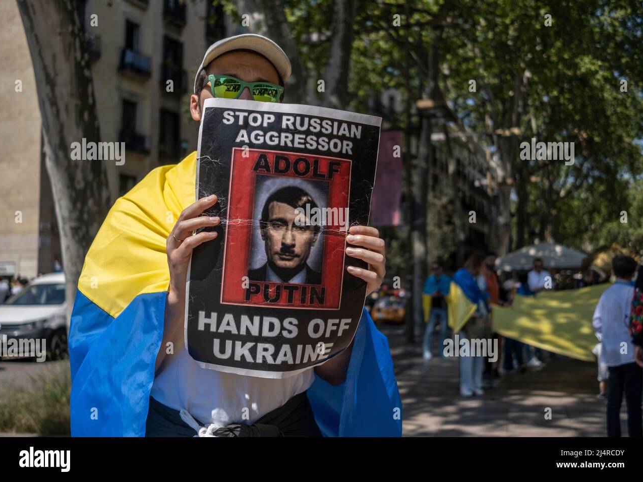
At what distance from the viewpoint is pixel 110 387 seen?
1.83 meters

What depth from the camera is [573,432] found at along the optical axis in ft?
24.8

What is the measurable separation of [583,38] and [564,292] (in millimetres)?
4529

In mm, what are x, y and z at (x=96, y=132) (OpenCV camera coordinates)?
(-1785, -861, 5778)

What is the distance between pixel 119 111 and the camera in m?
30.3

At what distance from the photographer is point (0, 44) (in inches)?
772

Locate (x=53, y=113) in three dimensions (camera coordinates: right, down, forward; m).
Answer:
(-2.01, -0.96, 5.47)

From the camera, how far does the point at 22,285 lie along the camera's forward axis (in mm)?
21268

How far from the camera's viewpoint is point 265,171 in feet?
5.25

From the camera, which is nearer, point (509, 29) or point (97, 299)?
point (97, 299)

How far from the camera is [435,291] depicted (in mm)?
15452

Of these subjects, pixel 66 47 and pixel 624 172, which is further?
pixel 624 172

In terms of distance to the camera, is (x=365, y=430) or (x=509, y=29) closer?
(x=365, y=430)

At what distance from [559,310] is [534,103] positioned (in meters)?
16.8

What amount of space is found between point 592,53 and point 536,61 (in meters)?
1.20

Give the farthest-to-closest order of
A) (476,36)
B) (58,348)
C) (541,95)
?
(541,95), (476,36), (58,348)

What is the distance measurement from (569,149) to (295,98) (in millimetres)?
20949

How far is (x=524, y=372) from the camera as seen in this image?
42.6ft

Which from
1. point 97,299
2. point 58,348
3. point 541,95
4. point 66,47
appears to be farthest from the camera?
point 541,95

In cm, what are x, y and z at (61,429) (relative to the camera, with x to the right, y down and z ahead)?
(-247, 179, 693)

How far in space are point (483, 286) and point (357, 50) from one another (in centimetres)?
1367

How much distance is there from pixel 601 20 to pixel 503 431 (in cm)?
1204

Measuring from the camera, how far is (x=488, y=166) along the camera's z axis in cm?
2539
